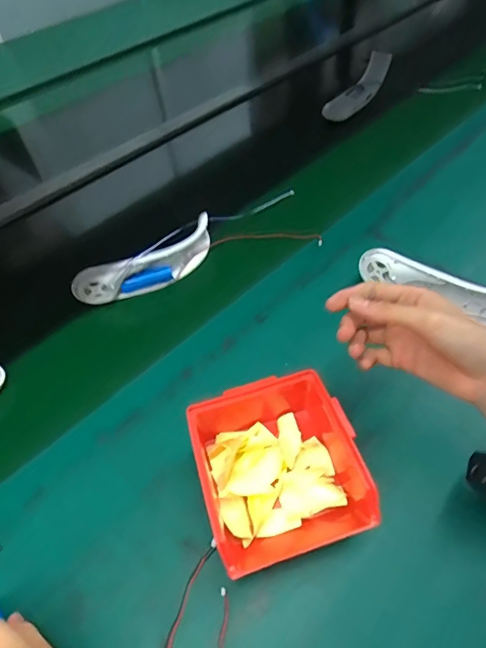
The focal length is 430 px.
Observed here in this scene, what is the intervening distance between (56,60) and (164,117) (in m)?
0.425

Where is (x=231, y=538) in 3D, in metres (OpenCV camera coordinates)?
(-0.009, 0.176, 0.355)

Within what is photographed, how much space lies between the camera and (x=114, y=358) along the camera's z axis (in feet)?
1.875

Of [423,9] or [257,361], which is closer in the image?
[257,361]

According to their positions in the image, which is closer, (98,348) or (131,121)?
(98,348)

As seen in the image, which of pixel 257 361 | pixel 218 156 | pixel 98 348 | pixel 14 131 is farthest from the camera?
pixel 218 156

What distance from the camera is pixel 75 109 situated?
158.5cm

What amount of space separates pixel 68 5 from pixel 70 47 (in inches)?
4.72

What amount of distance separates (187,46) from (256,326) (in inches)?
56.08

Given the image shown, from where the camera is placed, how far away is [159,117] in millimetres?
1728

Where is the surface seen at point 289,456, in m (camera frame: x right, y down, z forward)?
(0.042, 0.120, 0.391)

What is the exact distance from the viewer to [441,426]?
445 mm

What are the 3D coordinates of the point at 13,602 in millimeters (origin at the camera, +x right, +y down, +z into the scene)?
(-181, 219, 341)

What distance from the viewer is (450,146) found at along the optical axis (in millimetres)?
999

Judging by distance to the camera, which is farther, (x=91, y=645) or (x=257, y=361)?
(x=257, y=361)

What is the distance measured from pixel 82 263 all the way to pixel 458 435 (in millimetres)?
1981

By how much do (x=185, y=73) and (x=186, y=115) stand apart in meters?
0.168

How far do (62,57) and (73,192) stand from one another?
0.533 m

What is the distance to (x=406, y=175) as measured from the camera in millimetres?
1272

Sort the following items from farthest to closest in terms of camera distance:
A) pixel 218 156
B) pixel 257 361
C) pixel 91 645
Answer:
1. pixel 218 156
2. pixel 257 361
3. pixel 91 645

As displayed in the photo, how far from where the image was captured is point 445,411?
0.437 meters

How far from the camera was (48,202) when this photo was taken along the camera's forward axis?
184.3 centimetres

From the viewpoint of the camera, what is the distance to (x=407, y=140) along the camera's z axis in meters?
1.022
